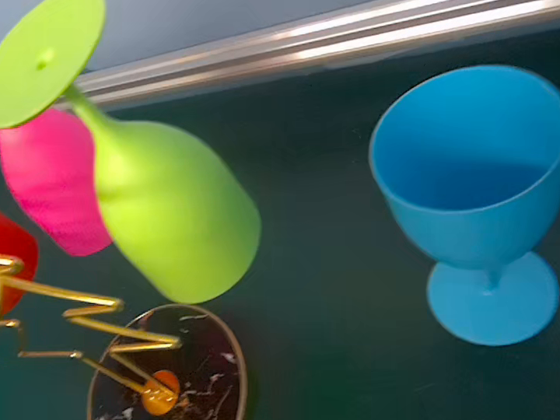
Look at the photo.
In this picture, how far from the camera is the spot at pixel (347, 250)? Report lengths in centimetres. 47.6
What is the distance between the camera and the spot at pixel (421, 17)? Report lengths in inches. 19.1
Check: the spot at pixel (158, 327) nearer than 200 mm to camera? No.
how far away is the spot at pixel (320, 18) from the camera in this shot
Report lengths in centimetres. 52.0
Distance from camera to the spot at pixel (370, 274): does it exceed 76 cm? No.
